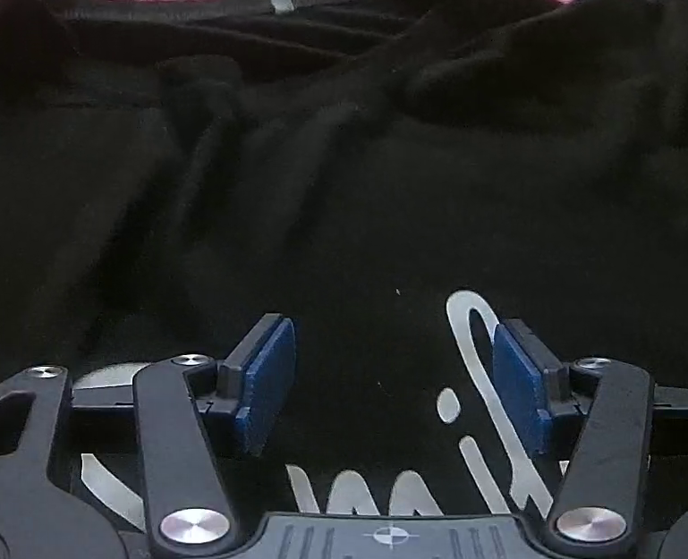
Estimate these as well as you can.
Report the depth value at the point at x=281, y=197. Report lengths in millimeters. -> 218 mm.
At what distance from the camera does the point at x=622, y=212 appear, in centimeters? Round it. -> 24 cm.
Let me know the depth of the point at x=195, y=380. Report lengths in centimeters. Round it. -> 11 cm.
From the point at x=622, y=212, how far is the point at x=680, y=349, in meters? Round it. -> 0.06 m.
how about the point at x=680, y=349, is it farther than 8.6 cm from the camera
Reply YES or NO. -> YES.
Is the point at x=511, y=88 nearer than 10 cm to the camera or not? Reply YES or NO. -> NO.
